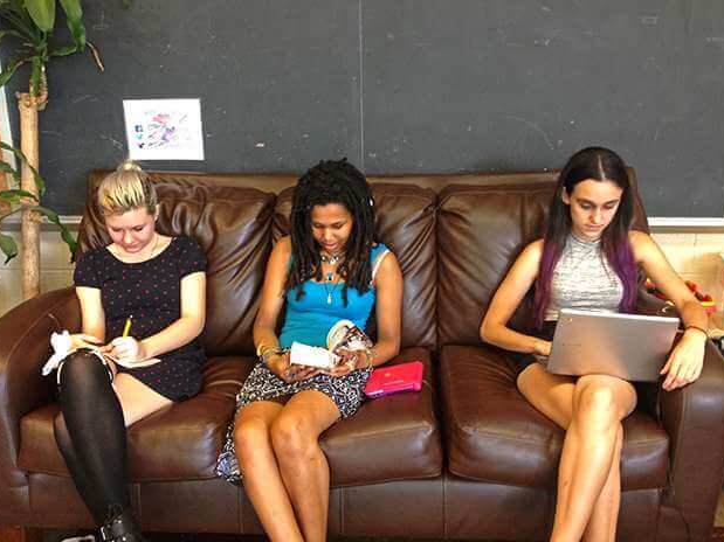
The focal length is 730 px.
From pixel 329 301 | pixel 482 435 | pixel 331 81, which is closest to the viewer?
pixel 482 435

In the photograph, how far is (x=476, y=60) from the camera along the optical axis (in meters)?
2.46

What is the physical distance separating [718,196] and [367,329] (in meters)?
1.34

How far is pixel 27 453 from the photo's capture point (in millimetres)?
1834

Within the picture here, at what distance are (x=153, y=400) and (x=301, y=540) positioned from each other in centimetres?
53

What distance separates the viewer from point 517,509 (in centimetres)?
182

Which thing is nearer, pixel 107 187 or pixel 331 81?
pixel 107 187

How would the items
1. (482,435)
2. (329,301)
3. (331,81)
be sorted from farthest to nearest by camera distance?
(331,81)
(329,301)
(482,435)

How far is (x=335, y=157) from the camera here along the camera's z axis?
2582mm

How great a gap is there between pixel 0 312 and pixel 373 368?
1.68 metres

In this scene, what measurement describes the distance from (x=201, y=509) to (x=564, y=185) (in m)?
1.28

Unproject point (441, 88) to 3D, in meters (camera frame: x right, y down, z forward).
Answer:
(0.27, -0.62, 2.49)

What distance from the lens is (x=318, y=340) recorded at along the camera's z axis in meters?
2.05

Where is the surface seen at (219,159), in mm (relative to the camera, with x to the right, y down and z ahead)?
(-509, -398, 2607)

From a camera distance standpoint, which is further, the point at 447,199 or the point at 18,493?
the point at 447,199

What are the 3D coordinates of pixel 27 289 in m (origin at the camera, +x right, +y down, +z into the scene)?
(-1.17, 0.06, 2.55)

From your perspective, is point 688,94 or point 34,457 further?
point 688,94

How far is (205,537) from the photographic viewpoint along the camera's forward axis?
2.09m

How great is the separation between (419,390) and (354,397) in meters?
0.18

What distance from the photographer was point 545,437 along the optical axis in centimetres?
175

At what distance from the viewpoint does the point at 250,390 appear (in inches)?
76.5

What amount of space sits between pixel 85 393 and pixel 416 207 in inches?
42.7

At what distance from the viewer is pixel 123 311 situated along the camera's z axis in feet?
6.88
